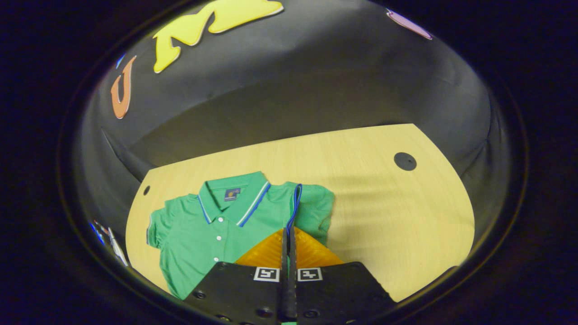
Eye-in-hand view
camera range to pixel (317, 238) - 185 mm.
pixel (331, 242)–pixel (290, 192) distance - 120 mm.
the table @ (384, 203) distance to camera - 199 mm.
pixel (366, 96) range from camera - 251 mm.
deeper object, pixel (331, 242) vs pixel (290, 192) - Pixel (290, 192).
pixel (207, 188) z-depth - 296 mm.
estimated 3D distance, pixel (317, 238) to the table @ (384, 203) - 129 mm.
